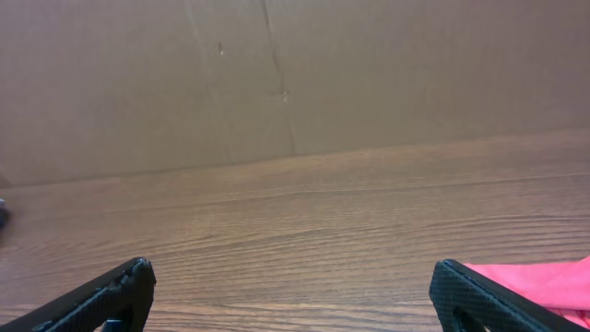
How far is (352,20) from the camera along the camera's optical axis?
0.511 m

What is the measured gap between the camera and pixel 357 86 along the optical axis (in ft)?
1.844

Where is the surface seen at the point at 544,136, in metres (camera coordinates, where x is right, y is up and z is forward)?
(0.450, 0.051, 0.528)

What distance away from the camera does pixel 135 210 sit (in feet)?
1.829

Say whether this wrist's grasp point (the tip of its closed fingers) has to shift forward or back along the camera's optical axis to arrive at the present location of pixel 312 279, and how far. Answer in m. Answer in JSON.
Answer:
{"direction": "forward", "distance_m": 0.238}

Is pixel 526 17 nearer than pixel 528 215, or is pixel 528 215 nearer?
pixel 528 215

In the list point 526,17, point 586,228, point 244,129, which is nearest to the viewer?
point 586,228

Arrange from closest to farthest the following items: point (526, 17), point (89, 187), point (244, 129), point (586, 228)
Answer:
point (586, 228) → point (526, 17) → point (244, 129) → point (89, 187)

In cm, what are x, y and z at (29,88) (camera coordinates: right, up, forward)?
(-58.9, 17.2, 66.4)

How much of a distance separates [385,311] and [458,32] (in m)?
0.461

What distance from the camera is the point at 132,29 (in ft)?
1.868

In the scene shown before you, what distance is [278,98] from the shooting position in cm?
59.4

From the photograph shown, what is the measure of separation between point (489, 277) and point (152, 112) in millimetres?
653

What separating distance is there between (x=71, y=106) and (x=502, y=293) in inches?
32.72

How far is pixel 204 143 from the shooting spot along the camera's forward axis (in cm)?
66.6

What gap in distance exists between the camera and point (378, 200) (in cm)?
44.6

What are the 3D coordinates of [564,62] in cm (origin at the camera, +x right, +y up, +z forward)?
(45.5, 17.1, 49.5)

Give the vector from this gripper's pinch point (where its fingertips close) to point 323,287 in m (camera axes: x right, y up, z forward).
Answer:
(0.033, -0.097, 0.227)

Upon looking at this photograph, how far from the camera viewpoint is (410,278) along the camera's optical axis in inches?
12.18

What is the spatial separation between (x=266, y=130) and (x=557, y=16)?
524 millimetres

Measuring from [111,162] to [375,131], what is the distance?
630 millimetres

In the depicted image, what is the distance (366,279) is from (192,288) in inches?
8.01

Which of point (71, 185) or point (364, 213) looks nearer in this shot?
point (364, 213)

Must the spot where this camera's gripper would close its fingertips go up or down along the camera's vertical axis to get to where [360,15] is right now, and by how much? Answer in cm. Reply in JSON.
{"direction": "up", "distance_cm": 28.9}

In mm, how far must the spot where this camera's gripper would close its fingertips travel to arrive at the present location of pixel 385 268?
267

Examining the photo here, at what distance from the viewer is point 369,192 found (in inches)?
18.56

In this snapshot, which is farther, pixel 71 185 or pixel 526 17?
pixel 71 185
